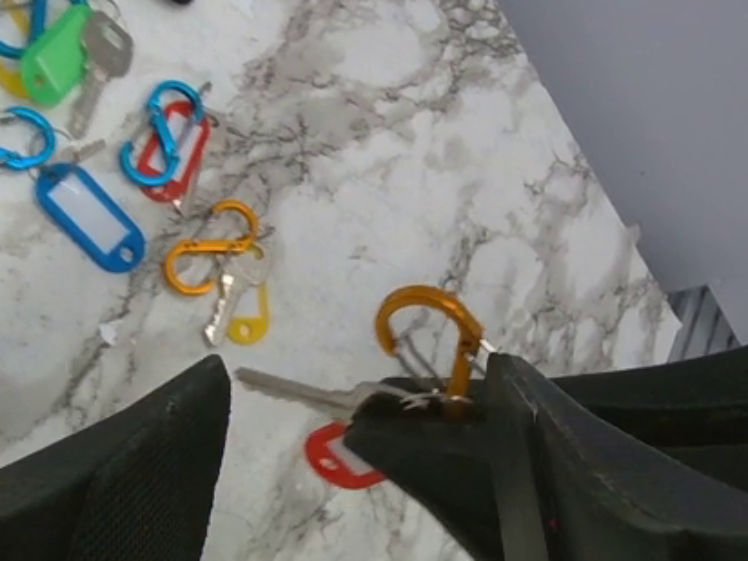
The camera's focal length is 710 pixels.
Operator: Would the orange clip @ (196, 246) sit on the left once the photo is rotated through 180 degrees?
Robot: No
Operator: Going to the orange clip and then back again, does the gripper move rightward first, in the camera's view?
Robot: No
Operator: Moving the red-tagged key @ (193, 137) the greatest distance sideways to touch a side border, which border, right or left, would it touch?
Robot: Right
